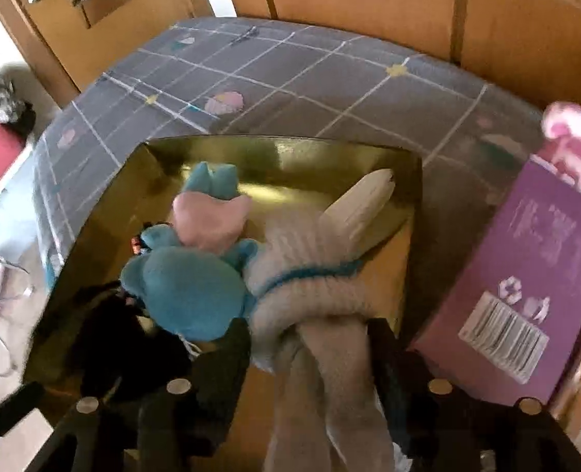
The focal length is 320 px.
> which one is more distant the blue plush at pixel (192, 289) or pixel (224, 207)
Pixel (224, 207).
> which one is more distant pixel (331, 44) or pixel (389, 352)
Pixel (331, 44).
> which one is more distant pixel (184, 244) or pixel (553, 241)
Pixel (184, 244).
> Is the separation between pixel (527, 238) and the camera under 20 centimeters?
Yes.
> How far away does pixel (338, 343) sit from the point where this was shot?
10.1 centimeters.
